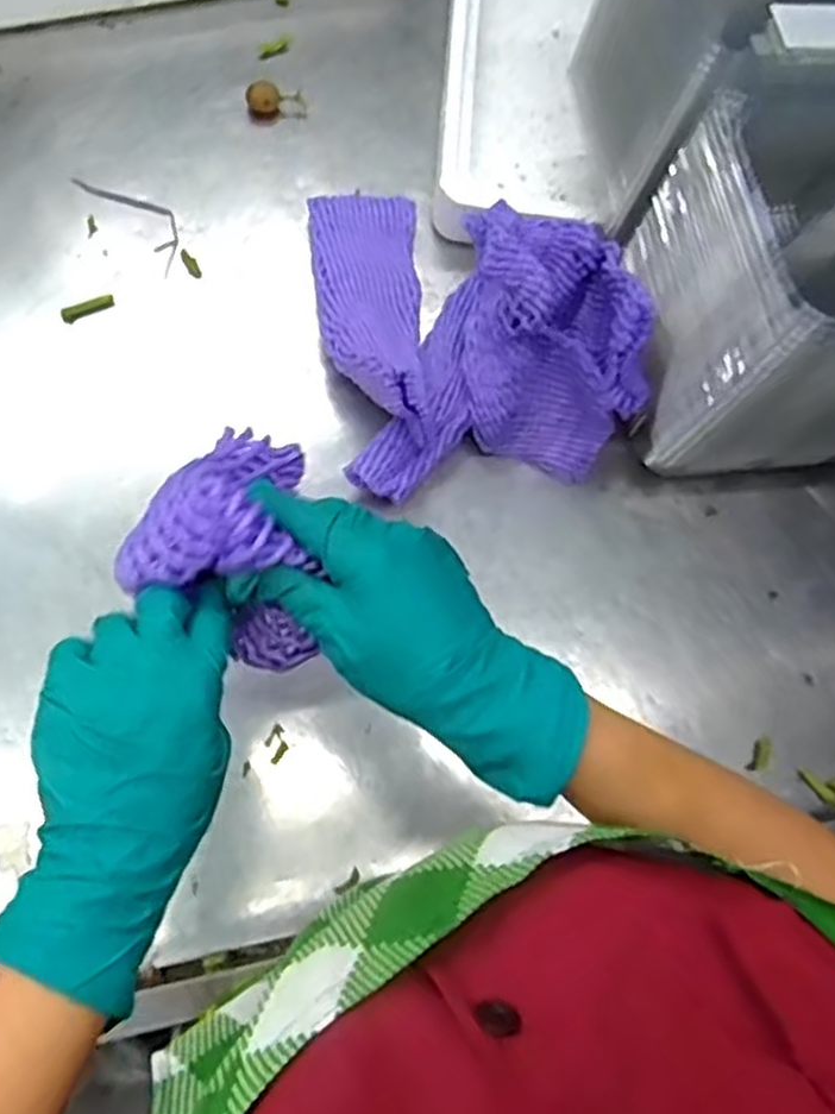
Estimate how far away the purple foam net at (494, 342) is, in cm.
57.6
